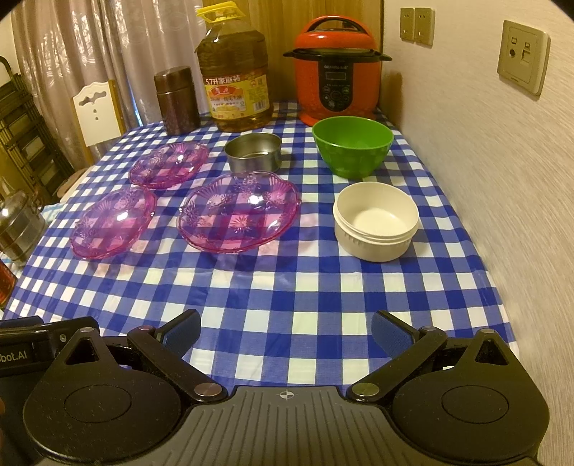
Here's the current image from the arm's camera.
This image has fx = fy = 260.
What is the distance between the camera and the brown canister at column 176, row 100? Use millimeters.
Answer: 614 millimeters
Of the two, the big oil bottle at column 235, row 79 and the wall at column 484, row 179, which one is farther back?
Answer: the big oil bottle
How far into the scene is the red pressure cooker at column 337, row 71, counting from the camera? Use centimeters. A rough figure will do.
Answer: 48 centimeters
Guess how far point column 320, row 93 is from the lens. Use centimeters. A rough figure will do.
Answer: 53 centimeters
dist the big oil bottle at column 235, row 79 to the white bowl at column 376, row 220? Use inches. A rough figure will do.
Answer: 18 inches
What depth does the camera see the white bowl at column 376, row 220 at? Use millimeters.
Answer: 392 millimeters
